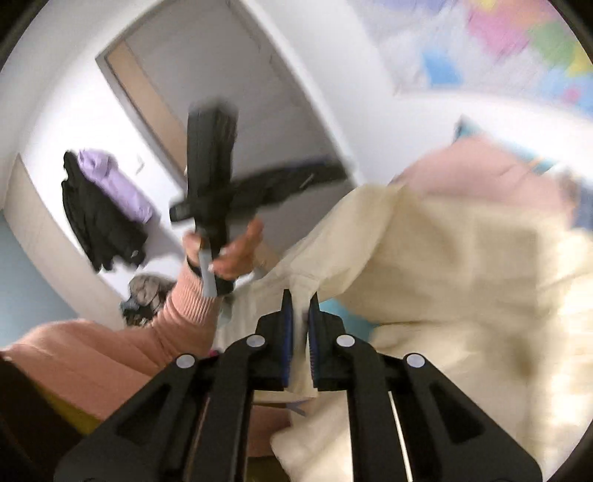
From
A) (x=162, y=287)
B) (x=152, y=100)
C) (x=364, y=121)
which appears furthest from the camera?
(x=162, y=287)

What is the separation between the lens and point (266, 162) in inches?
51.77

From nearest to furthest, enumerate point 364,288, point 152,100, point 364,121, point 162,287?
point 364,288 < point 364,121 < point 152,100 < point 162,287

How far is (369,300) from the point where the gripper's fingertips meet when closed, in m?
0.08

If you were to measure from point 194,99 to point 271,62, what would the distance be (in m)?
0.49

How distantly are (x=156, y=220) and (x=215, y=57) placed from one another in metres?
1.16

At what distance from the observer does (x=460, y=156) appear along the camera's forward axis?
1.005ft

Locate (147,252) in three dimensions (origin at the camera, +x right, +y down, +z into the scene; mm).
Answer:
(-1195, 73, 1538)

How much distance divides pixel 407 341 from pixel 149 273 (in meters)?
2.00

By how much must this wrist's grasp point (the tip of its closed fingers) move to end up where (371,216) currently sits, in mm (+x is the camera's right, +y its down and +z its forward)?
(58, -58, 48)

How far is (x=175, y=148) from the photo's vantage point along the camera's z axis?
125.5cm

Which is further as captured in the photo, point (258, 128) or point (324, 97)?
point (258, 128)

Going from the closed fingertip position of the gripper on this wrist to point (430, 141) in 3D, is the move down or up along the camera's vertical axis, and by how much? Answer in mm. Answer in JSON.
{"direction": "up", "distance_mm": 302}

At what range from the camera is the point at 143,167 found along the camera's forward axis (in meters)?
1.26

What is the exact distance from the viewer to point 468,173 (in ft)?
0.91

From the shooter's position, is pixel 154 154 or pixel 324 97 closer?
pixel 324 97

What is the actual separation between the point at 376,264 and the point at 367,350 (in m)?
0.12

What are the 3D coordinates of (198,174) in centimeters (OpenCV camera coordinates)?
(-9.0, -6.3, 18.7)

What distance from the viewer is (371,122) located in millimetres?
723

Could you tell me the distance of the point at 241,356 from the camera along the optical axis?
0.07m

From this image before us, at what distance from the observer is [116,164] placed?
1213 mm

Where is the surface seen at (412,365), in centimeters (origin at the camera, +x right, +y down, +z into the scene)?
(4.0, 4.3, 6.5)

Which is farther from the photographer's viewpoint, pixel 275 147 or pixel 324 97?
pixel 275 147

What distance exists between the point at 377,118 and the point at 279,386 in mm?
808

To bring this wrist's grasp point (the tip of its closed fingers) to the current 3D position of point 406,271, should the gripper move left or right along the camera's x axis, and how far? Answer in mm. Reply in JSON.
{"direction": "right", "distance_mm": 86}

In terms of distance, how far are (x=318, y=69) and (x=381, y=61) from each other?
0.45 meters

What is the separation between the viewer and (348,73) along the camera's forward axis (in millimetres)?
597
